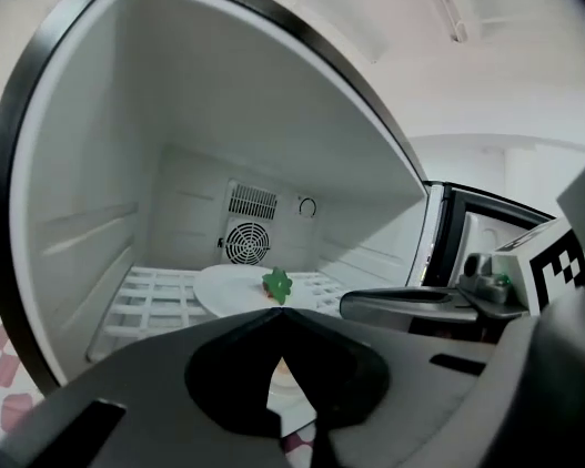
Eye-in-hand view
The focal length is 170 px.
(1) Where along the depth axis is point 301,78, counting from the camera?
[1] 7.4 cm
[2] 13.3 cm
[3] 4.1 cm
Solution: [1] 7.4 cm
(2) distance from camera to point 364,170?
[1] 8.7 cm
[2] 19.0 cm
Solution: [2] 19.0 cm
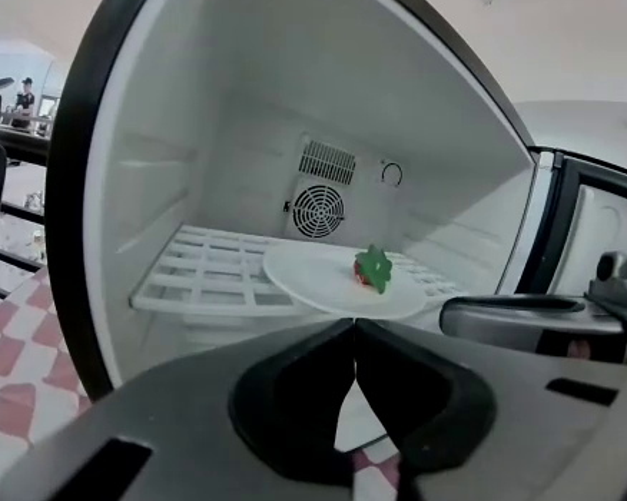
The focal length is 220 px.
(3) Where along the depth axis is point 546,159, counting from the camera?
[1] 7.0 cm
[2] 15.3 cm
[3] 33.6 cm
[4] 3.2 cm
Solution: [2] 15.3 cm
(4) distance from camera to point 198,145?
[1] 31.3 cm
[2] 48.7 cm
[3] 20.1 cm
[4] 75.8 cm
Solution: [3] 20.1 cm
